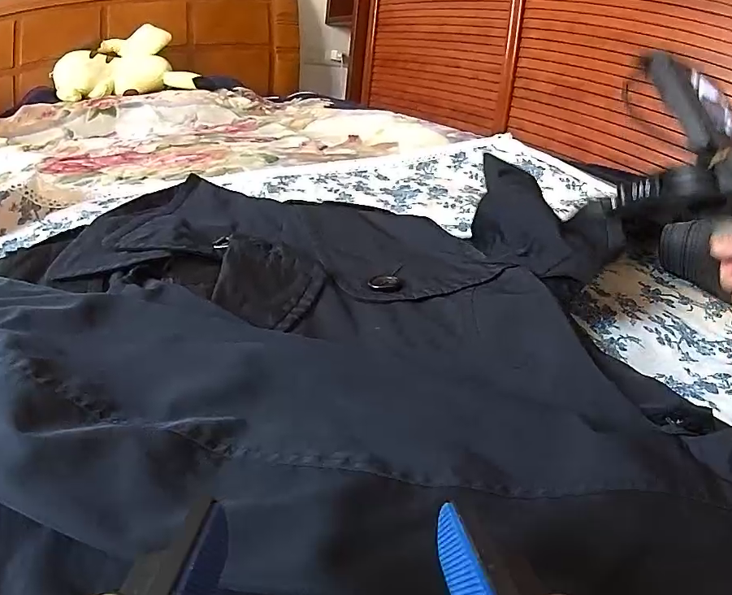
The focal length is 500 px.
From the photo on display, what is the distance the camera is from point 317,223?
42.7 centimetres

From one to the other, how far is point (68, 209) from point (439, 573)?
0.563m

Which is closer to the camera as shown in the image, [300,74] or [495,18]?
[495,18]

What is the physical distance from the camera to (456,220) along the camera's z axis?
54.5cm

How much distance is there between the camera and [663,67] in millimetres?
271

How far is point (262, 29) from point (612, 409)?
1.890m

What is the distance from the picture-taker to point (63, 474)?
14.9 centimetres

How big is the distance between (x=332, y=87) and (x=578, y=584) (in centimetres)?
210.6

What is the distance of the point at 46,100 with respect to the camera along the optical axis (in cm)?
122.5

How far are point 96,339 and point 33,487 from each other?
112 mm

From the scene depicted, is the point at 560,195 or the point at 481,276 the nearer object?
the point at 481,276

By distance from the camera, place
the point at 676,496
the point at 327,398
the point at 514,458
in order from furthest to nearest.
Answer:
the point at 327,398, the point at 514,458, the point at 676,496

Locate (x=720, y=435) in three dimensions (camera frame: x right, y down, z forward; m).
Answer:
(0.168, 0.056, 0.185)

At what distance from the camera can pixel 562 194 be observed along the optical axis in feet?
2.162

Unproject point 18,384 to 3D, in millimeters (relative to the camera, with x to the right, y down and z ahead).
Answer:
(-156, 33, 183)

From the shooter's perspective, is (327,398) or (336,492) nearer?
(336,492)

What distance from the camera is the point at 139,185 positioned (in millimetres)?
602

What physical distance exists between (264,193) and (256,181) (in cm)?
5.2

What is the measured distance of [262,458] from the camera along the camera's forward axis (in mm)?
189

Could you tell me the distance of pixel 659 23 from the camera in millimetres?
715

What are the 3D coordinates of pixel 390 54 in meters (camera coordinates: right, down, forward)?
(0.086, -0.791, 1.481)

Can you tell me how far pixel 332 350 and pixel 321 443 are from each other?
67 mm

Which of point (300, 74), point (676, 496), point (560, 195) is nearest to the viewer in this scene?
point (676, 496)
